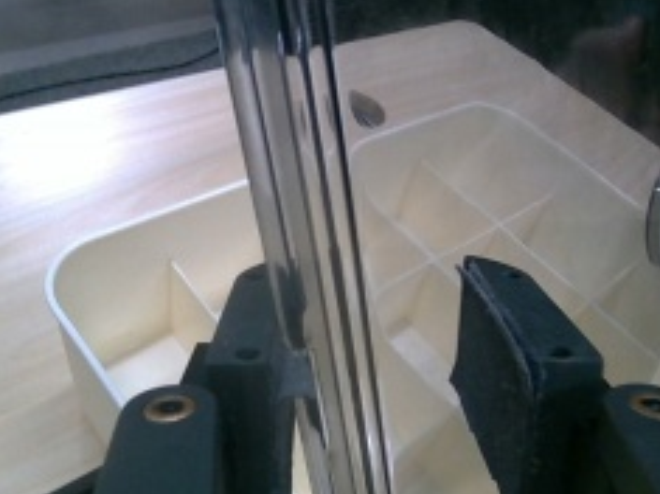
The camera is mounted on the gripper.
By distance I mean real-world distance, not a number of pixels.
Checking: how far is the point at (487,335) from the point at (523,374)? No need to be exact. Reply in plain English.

Around 13mm.

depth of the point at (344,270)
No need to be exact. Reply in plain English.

That's 82mm.

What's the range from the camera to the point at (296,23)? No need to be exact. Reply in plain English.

The camera is 73mm from the point at (296,23).

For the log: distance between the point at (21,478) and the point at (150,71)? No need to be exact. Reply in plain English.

About 1490mm.

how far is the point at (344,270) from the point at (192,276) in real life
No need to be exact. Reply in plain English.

My estimate is 216mm.

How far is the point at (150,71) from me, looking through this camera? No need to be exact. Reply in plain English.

1583mm or so.

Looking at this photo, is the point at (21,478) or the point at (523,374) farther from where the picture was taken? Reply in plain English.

The point at (21,478), it's more distant.

